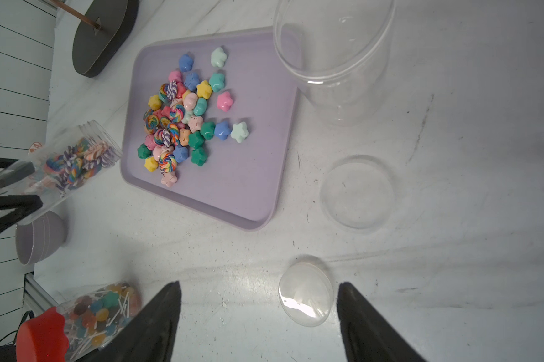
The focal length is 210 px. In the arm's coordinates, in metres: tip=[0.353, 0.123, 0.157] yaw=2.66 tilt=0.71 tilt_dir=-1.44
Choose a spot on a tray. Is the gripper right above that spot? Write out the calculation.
Tray: at (242, 181)
Spot straight below the gripper: (319, 238)
Error right in the picture ≈ -0.094 m
Error up in the picture ≈ 0.059 m
Picture right, in the arm's axes = (cos(yaw), sin(yaw)) = (cos(2.66), sin(2.66)) = (-0.886, 0.463)
Picture up, in the arm's axes = (-sin(yaw), cos(yaw)) = (-0.463, -0.886)
Move = error right × picture right + error up × picture up = -0.094 × (-0.886, 0.463) + 0.059 × (-0.463, -0.886) = (0.056, -0.096) m
Goal = tip + move = (0.353, 0.123) + (0.056, -0.096) = (0.409, 0.027) m
Distance to move = √(0.056² + (-0.096)²) = 0.111 m
Lined up (within 0.02 m)? 0.111 ≥ 0.02, so no
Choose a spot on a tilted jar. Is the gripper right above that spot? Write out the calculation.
Tilted jar: at (63, 169)
Spot straight below the gripper: (319, 238)
Error right in the picture ≈ -0.246 m
Error up in the picture ≈ 0.068 m
Picture right, in the arm's axes = (cos(yaw), sin(yaw)) = (cos(2.66), sin(2.66)) = (-0.886, 0.463)
Picture up, in the arm's axes = (-sin(yaw), cos(yaw)) = (-0.463, -0.886)
Move = error right × picture right + error up × picture up = -0.246 × (-0.886, 0.463) + 0.068 × (-0.463, -0.886) = (0.186, -0.174) m
Goal = tip + move = (0.353, 0.123) + (0.186, -0.174) = (0.539, -0.051) m
Distance to move = √(0.186² + (-0.174)²) = 0.255 m
Lined up (within 0.02 m)? 0.255 ≥ 0.02, so no
